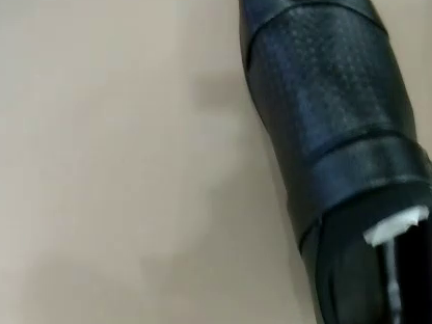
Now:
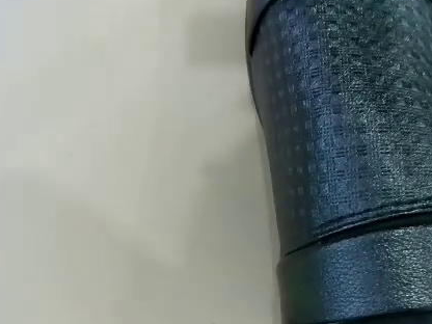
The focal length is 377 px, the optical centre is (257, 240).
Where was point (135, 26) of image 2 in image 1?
[163, 61]
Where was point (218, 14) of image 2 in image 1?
[220, 47]
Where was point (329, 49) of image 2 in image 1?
[296, 53]
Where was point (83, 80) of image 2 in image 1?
[128, 103]
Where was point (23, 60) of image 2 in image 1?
[79, 92]
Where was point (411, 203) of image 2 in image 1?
[360, 128]
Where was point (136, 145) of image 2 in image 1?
[172, 146]
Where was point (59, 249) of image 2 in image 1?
[114, 238]
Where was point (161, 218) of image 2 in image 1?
[195, 200]
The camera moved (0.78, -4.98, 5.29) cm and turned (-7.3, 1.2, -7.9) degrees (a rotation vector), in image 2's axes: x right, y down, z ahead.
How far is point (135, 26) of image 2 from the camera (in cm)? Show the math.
Match in image 1: (163, 61)
Lens distortion: too large to triangulate
Estimated depth ≈ 13.5 cm
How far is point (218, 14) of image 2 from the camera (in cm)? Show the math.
Match in image 1: (220, 47)
Lens distortion: too large to triangulate
Estimated depth ≈ 13.5 cm
